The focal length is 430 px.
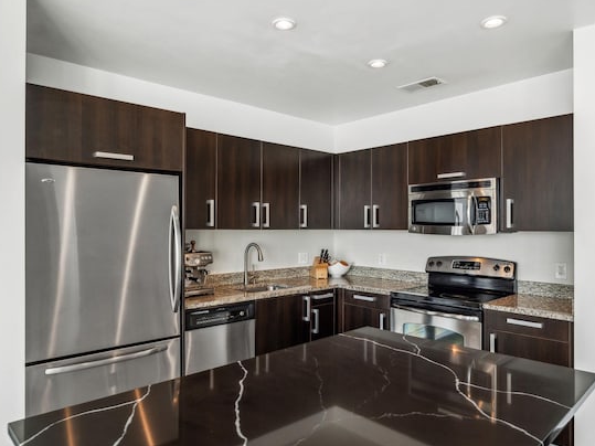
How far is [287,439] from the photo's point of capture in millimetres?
1013

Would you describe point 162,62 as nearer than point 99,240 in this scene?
No

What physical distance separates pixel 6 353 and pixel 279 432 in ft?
5.43

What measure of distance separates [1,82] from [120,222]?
0.88 meters

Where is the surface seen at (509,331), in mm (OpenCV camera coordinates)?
(1370, 702, 2766)

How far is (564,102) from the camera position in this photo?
123 inches

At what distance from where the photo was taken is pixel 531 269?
330 cm

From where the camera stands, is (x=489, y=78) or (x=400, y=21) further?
(x=489, y=78)

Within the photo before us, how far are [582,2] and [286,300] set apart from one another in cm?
269

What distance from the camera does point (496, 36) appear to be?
101 inches

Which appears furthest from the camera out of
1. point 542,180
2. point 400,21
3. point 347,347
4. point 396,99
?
point 396,99

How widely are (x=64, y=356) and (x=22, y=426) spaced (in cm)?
129

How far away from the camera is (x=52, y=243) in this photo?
2238 mm

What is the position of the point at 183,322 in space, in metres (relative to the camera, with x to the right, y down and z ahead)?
(-0.73, 0.64, 2.77)

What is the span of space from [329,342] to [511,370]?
0.70m

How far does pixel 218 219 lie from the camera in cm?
340

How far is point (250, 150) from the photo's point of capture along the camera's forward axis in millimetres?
3646

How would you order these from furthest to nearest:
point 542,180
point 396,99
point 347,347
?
1. point 396,99
2. point 542,180
3. point 347,347

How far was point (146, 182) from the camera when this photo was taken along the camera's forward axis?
2.60 metres

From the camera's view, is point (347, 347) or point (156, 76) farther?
point (156, 76)

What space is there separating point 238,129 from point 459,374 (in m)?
3.10

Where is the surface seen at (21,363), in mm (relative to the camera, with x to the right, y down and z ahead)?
(-1322, 674, 2079)

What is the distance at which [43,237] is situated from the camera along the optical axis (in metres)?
2.21
